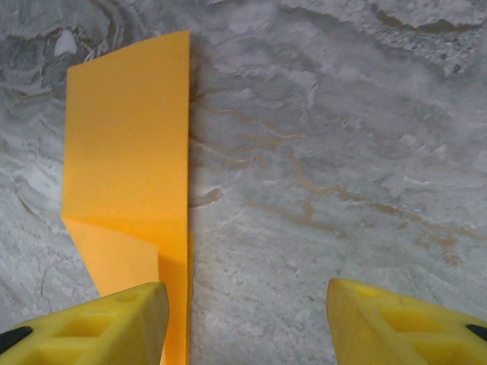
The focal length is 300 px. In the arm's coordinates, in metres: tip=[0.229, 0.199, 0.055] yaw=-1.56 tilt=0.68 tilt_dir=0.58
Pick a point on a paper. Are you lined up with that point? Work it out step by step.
Paper: at (124, 214)
Where the gripper would land if it went straight down: (284, 273)
Gap right in the image: about -0.090 m
Gap up in the image: about 0.027 m
Image right, in the arm's axes = (cos(yaw), sin(yaw)) = (cos(-1.56), sin(-1.56)) = (0.011, -1.000)
Image up, in the arm's axes = (-sin(yaw), cos(yaw)) = (1.000, 0.011)
Move = gap right * image right + gap up * image up = -0.090 * (0.011, -1.000) + 0.027 * (1.000, 0.011) = (0.026, 0.090) m
Target = tip + move = (0.229, 0.199) + (0.026, 0.090) = (0.255, 0.289) m
Length of the move = sqrt(0.026^2 + 0.090^2) = 0.094 m
Lined up (within 0.02 m)? 0.094 >= 0.02, so no
